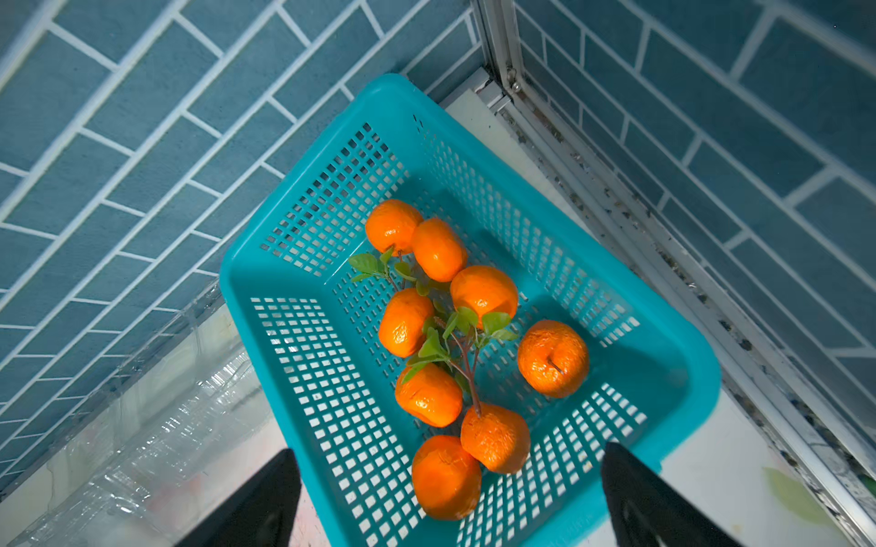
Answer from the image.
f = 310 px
the teal basket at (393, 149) left-right offset from the fingertips (meters; count right as positive) = -0.05
up/down move to align with the orange at (445, 472) (tool frame) (meters; use signs: + is up) = -0.15
EE vertical move in image to aim at the teal basket = up
the orange at (445, 472) depth value (meters) = 0.25
approach-axis distance from fingertips to the teal basket (meters) = 0.30
